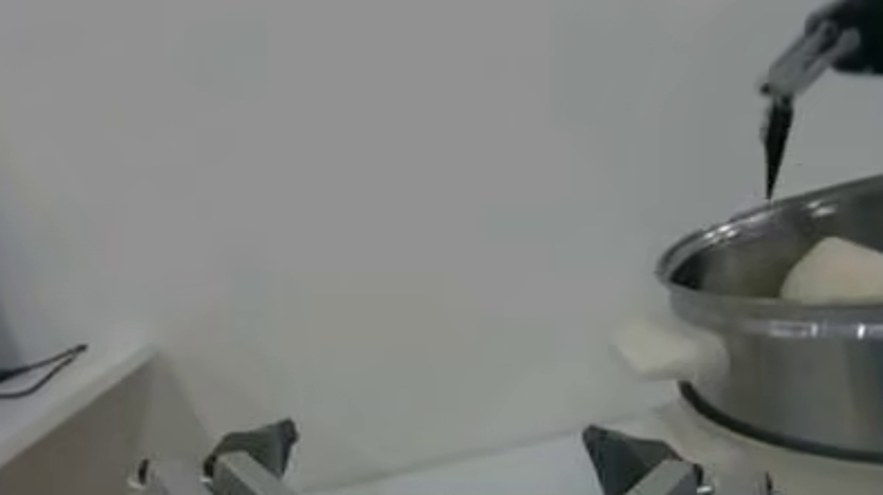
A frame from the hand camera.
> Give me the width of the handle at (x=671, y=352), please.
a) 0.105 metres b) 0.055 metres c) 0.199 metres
b
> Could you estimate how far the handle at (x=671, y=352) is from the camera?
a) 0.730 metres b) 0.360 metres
b
